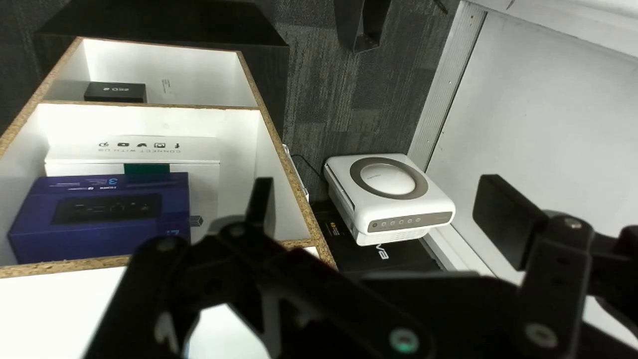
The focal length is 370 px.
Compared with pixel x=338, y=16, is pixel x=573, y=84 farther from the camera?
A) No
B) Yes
A) No
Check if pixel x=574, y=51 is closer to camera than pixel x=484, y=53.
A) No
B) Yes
B) Yes
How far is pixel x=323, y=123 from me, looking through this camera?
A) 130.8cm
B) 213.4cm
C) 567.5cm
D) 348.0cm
A) 130.8cm
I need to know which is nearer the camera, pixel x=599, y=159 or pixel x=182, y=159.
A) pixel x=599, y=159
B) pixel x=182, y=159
B) pixel x=182, y=159
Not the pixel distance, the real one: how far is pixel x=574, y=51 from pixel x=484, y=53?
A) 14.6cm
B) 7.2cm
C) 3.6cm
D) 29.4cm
D) 29.4cm
